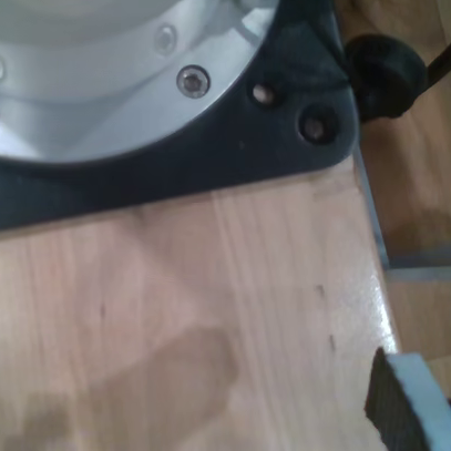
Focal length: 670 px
Prompt: Edge to edge, how wide is the black knob at (x=383, y=74)?
Response: 2.0 centimeters

Prompt: distance from camera to the black mounting plate at (x=270, y=141)?
Response: 18.8 centimeters

Prompt: Work out how far the black knob at (x=383, y=74) is from the black mounting plate at (x=270, y=141).
Response: 3.6 centimeters

